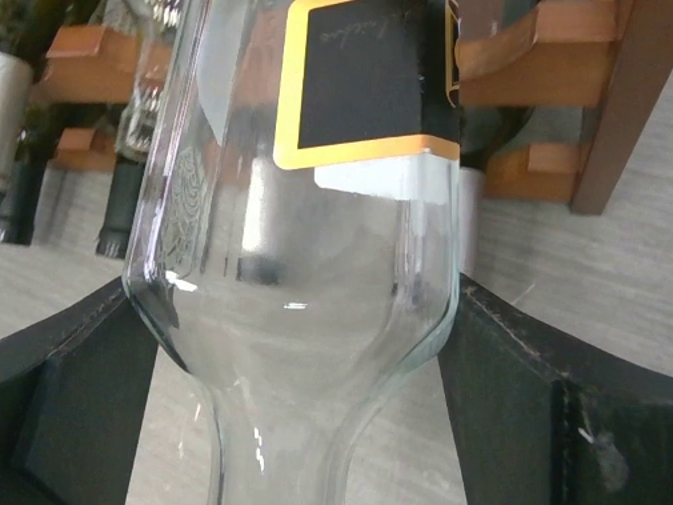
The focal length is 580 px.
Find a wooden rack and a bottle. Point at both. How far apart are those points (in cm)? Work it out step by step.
Wooden rack: pixel (585, 55), depth ≈ 17.6 cm
Bottle: pixel (307, 125), depth ≈ 11.6 cm
Difference in the image plane ≈ 9.1 cm
Depth difference = 17.6 − 11.6 = 6.0 cm
Total distance = √(difference in the image plane² + depth difference²) = √(9.1² + 6.0²) = 10.9 cm
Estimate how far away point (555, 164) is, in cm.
26.9
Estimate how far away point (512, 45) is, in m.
0.187
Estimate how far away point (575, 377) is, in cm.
7.7
